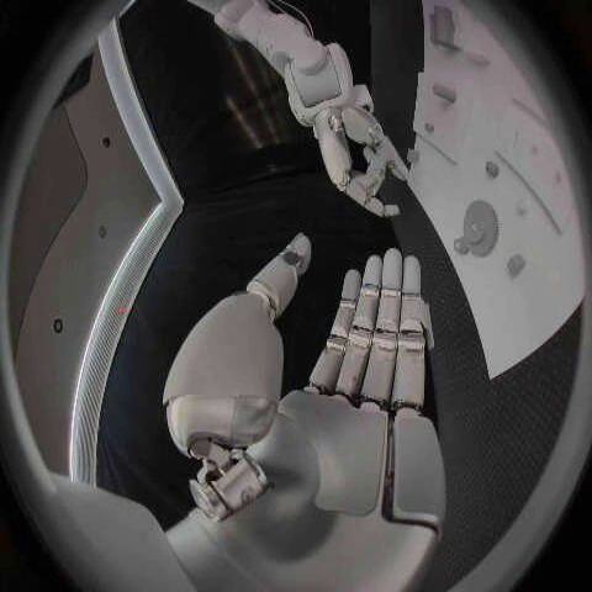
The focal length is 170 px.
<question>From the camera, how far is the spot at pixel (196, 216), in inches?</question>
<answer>Maybe 47.1 in.</answer>
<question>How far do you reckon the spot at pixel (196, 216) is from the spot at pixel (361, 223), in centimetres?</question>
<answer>That's roughly 127.2 cm.</answer>
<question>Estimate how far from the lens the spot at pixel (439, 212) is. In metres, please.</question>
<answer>Somewhere near 0.235 m.</answer>
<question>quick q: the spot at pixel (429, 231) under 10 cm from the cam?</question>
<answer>no</answer>
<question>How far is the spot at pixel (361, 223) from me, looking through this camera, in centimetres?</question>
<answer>The spot at pixel (361, 223) sits about 93.1 cm away.</answer>
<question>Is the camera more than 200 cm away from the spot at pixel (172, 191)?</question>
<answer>no</answer>
